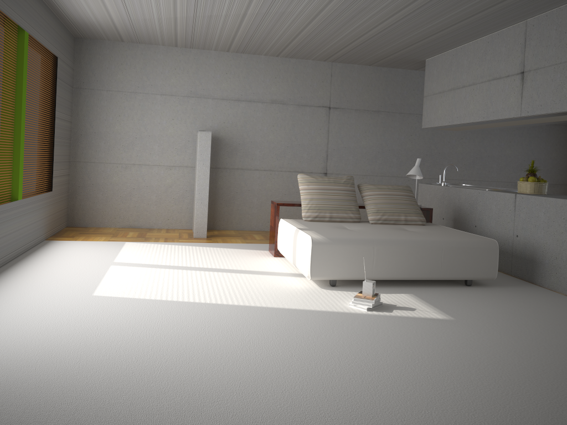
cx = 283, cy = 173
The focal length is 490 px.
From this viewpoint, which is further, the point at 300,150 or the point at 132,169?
the point at 300,150

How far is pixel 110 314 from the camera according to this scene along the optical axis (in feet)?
12.5

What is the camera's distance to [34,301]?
403cm

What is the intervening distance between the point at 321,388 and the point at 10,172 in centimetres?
452

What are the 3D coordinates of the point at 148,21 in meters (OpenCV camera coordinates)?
(-1.92, -2.15, 6.93)

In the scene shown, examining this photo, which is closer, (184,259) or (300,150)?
(184,259)

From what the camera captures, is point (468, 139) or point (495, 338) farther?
point (468, 139)

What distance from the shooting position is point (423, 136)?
944 centimetres

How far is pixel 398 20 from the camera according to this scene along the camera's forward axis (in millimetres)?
6250

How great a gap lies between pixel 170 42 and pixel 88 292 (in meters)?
4.96

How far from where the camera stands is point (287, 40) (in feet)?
24.8

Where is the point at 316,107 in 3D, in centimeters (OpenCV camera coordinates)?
(60, -122, 898)

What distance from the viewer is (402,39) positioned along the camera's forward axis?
7144mm

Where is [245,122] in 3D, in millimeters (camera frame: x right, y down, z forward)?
(-675, -905, 8716)

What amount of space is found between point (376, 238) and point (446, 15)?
2916 millimetres

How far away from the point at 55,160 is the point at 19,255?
6.13ft

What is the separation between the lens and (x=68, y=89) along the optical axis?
25.6 ft

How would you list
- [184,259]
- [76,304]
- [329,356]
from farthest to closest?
[184,259] > [76,304] > [329,356]

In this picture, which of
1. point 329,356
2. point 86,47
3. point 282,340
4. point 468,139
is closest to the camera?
point 329,356

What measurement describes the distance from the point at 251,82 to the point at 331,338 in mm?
5974

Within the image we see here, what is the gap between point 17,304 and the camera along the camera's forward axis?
13.0 feet

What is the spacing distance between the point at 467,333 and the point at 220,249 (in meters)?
3.80

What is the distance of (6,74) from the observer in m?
5.52
